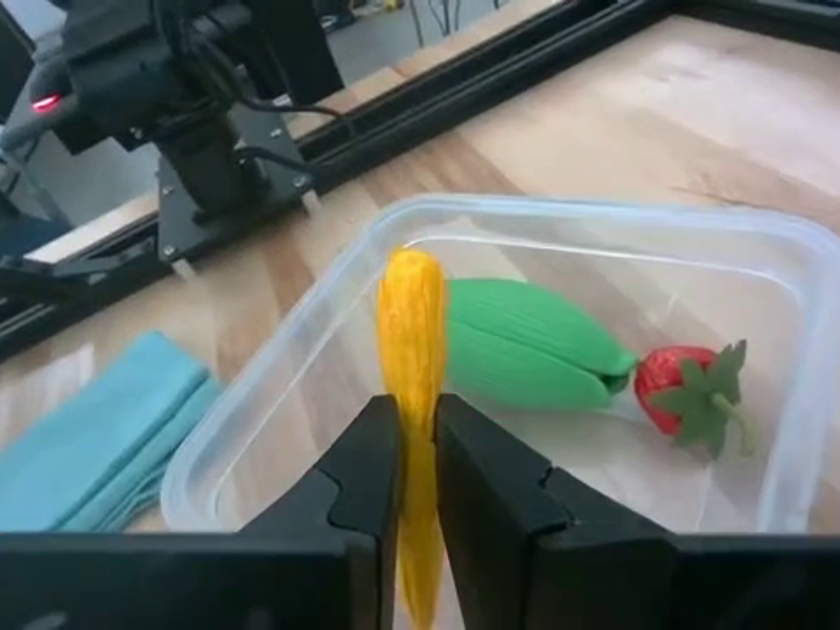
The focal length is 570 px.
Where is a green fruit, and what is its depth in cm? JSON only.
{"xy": [536, 357], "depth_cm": 20.8}
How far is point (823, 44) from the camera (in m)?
0.331
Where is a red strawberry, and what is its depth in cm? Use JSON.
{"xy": [686, 375], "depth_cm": 18.6}
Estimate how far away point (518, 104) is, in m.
0.422
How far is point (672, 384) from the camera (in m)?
0.189
